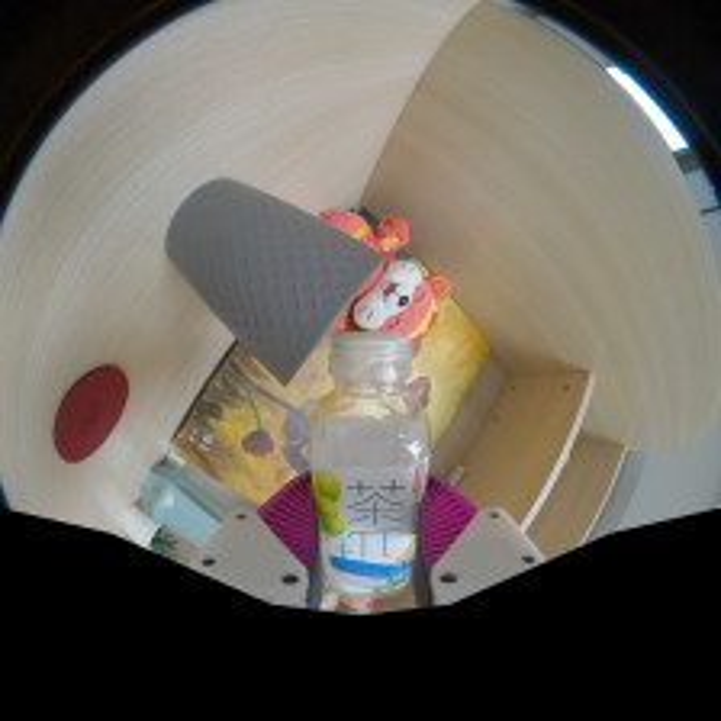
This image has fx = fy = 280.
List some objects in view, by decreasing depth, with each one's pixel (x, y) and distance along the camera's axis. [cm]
wooden shelf: [519, 452], 43.9 cm
yellow floral painting: [246, 429], 37.9 cm
red plush toy: [400, 297], 34.1 cm
light blue container: [168, 494], 29.1 cm
green potted plant: [162, 542], 27.0 cm
gray textured cup: [278, 275], 10.6 cm

